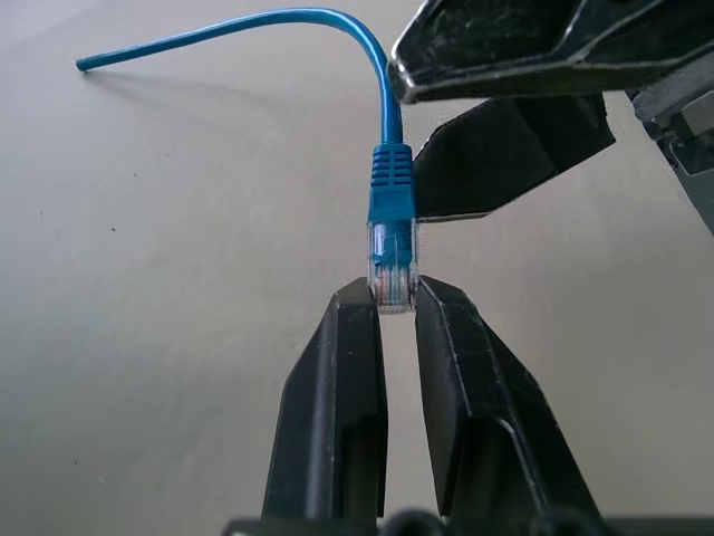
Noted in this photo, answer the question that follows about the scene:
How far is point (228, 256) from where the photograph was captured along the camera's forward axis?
0.15 m

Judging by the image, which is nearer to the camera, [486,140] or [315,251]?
[486,140]

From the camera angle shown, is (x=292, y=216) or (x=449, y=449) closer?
(x=449, y=449)

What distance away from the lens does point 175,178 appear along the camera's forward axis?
16.5cm

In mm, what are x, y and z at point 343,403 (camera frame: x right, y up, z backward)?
(-2, -19, -62)

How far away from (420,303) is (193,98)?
6.12 inches

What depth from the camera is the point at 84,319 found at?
0.394 ft

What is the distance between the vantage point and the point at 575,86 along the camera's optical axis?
66mm

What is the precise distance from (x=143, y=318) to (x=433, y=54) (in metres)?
0.10

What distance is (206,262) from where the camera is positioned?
0.466 feet

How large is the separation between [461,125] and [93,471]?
118 mm

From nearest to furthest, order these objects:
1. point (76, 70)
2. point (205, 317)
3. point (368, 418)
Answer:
1. point (368, 418)
2. point (205, 317)
3. point (76, 70)

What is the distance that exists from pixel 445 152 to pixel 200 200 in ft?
0.31

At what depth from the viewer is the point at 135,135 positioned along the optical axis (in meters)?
0.17

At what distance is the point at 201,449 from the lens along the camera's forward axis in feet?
0.34

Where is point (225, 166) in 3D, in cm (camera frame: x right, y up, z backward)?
(-5.2, 4.1, -17.3)

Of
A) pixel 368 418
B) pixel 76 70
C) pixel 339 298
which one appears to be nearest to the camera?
pixel 368 418

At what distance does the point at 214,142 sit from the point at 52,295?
0.286 feet

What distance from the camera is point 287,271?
0.14 m

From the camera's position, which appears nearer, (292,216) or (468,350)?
(468,350)

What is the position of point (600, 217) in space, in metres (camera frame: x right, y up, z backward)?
(0.106, 0.023, -0.190)

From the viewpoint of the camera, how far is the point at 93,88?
7.30 inches
